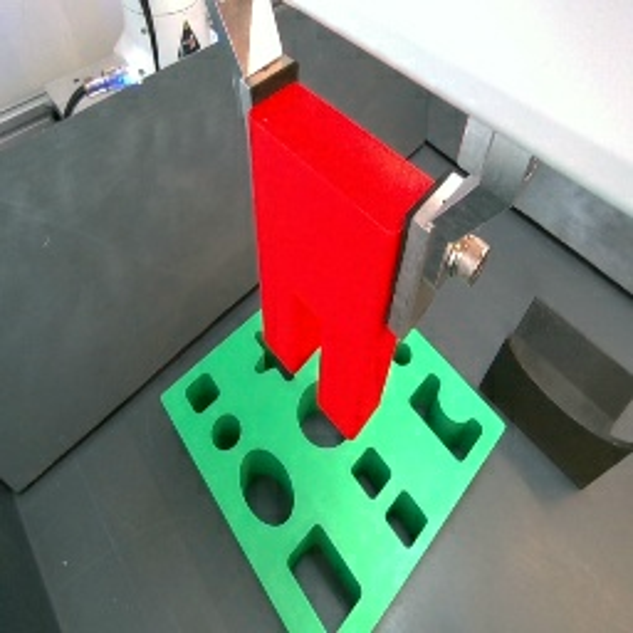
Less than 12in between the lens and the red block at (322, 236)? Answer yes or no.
yes
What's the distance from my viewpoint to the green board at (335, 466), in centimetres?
34cm
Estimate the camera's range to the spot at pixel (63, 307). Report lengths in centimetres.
36cm
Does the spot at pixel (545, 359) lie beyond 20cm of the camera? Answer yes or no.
yes
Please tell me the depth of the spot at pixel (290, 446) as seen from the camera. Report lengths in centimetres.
34cm
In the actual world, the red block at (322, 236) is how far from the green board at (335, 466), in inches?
9in
